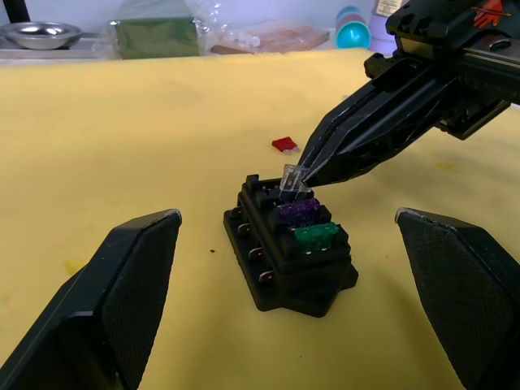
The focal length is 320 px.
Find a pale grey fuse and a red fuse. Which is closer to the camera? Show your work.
Pale grey fuse: at (293, 179), depth ~ 16.1 cm
Red fuse: at (284, 144), depth ~ 27.2 cm
Compare the depths: 16.1 < 27.2
Closer to the camera: pale grey fuse
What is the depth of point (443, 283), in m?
0.078
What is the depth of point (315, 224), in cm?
15.1
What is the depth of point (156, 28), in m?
0.424
